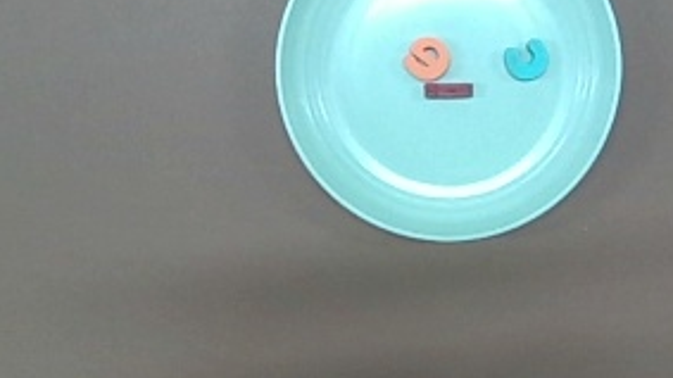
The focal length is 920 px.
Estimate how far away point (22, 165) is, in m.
0.559
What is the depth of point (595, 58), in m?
0.532
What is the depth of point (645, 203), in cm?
56.5
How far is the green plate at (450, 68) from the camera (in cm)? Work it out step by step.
True span ≈ 19.6 cm
Edges: (277, 68), (619, 68)
Span in the image = 619 - 277 = 342 px
Depth = focal length * true span / span in the image = 920 * 19.6 / 342 = 52.7 cm
